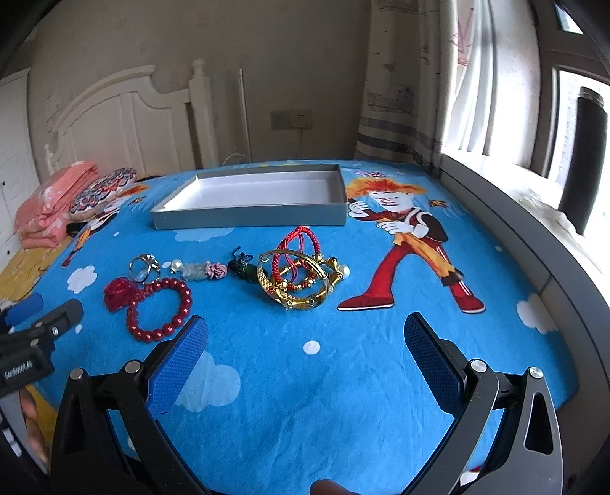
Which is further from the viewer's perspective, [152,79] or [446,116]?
[152,79]

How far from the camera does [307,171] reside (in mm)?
424

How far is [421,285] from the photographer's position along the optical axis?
0.702ft

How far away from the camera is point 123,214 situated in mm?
386

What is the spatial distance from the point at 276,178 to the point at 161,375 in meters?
0.412

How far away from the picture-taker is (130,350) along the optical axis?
15.7cm

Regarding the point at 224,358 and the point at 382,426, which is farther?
the point at 224,358

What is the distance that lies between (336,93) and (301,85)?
14.8 centimetres

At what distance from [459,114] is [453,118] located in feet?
0.082

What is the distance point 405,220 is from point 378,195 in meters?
0.084

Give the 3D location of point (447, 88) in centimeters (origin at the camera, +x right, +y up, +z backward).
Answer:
(28.0, 32.5, -31.9)

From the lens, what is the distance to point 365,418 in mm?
122

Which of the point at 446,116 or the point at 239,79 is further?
the point at 239,79

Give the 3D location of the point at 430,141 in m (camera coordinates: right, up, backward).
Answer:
(0.282, 0.252, -0.440)

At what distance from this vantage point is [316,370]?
15.4 centimetres

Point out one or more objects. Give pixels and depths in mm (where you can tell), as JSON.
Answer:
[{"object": "pearl", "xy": [176, 264], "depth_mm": 238}, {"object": "jade pendant", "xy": [202, 270], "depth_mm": 226}, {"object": "red rose brooch", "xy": [119, 294], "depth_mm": 188}, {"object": "red bead bracelet", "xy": [160, 308]}, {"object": "silver ring", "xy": [143, 267]}, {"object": "green charm", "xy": [244, 267], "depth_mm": 236}]

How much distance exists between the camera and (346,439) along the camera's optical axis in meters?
0.112

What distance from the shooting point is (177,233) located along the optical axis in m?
0.308
